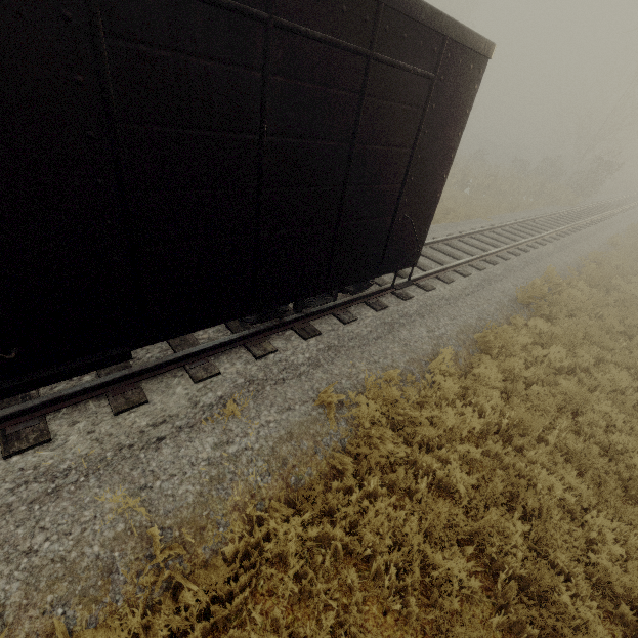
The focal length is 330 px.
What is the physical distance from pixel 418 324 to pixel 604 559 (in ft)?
15.3

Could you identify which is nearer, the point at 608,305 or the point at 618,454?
the point at 618,454

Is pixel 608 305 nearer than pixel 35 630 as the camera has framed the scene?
No

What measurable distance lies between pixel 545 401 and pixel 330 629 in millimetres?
5100

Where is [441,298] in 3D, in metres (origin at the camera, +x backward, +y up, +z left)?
(-8.52, 0.54, -3.20)

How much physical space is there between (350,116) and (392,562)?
5140mm

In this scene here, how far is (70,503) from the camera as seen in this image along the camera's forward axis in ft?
11.3

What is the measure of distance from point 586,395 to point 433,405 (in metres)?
3.16

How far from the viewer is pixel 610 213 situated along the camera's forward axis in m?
24.8

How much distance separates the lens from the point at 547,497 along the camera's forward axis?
4541 mm

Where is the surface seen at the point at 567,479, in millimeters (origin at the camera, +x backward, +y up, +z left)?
(-4894, -2410, -3730)

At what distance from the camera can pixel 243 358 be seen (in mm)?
5413

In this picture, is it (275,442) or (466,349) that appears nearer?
(275,442)

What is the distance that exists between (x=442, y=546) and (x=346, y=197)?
468 centimetres

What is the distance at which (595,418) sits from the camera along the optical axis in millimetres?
6078

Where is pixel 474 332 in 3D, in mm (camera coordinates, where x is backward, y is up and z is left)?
(-7761, -316, -3700)

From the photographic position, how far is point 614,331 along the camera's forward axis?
9026mm

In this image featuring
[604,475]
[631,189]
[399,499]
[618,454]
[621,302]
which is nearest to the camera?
[399,499]

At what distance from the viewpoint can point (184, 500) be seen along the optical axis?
12.1ft

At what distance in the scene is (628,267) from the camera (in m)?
14.7

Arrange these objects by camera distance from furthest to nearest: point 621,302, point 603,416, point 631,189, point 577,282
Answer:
point 631,189, point 577,282, point 621,302, point 603,416

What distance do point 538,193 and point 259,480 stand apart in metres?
32.8

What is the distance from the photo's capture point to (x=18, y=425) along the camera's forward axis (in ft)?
12.6
